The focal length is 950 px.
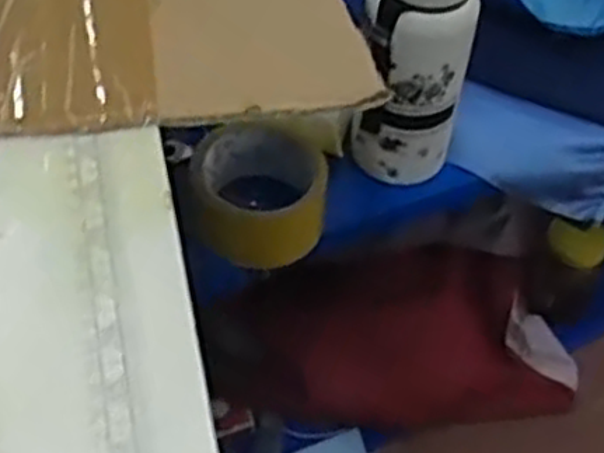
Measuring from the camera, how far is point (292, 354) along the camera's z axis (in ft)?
3.668

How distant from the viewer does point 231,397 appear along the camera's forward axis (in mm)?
1133

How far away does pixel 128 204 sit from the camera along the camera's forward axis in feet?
1.454

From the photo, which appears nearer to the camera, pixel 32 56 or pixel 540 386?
pixel 32 56

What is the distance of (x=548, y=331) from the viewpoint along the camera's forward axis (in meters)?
1.174

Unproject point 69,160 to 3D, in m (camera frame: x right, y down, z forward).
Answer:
(-0.108, -0.032, 0.456)

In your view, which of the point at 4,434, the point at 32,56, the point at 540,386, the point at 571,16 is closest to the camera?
the point at 4,434

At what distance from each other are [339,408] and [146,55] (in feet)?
2.363

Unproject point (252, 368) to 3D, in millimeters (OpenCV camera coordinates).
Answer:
(-54, 161, 1125)

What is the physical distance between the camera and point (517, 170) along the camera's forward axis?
2.502 ft

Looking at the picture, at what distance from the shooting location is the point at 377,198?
0.759 m

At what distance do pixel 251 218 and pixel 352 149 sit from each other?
108mm

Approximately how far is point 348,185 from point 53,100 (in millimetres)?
313

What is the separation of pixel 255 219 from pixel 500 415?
2.014ft

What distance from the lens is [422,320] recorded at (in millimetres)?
1119

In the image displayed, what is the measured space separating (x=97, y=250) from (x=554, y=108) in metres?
0.492

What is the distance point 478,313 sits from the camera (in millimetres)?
1142

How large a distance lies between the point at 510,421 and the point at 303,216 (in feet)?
2.015

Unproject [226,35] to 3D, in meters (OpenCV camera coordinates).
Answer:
(-0.047, -0.121, 0.602)

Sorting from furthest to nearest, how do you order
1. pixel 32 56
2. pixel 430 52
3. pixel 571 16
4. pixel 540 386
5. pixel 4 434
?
pixel 540 386 → pixel 571 16 → pixel 430 52 → pixel 32 56 → pixel 4 434

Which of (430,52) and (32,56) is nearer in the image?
(32,56)

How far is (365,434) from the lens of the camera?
113.0cm

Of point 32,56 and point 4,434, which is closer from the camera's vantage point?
point 4,434
